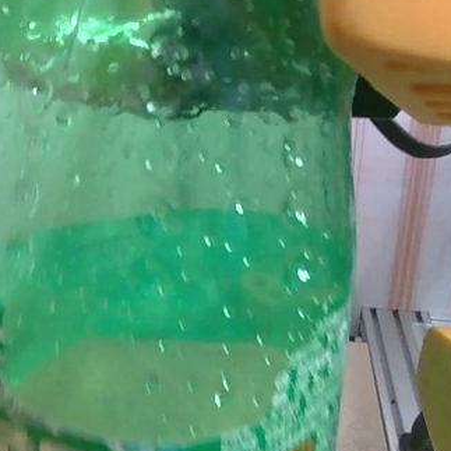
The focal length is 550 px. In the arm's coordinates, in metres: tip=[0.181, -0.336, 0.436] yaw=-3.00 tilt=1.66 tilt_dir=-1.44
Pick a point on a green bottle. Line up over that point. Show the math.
Green bottle: at (172, 243)
Spot straight below the gripper: (197, 354)
Offset right in the picture ≈ -0.002 m
Offset up in the picture ≈ -0.015 m (measured parallel to the ground, though from here the point appears above the landing spot)
Picture right, in the arm's axes = (cos(yaw), sin(yaw)) = (cos(-3.00), sin(-3.00)) = (-0.990, -0.141)
Picture up, in the arm's axes = (-sin(yaw), cos(yaw)) = (0.141, -0.990)
Move = offset right × picture right + offset up × picture up = -0.002 × (-0.990, -0.141) + (-0.015) × (0.141, -0.990) = (0.000, 0.015) m
New position = tip + move = (0.181, -0.336) + (0.000, 0.015) = (0.181, -0.321) m
Distance to move = √(0.000² + 0.015²) = 0.015 m
Lined up before moving (within 0.02 m)? 0.015 < 0.02, so yes
